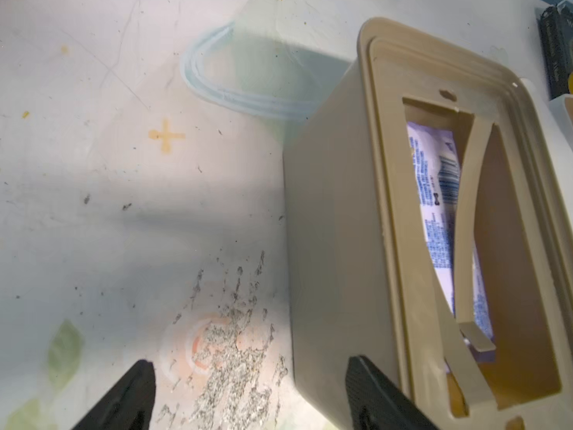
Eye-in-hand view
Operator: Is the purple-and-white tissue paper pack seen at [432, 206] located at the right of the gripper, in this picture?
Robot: yes
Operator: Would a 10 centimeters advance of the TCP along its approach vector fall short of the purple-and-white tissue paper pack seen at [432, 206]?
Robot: no
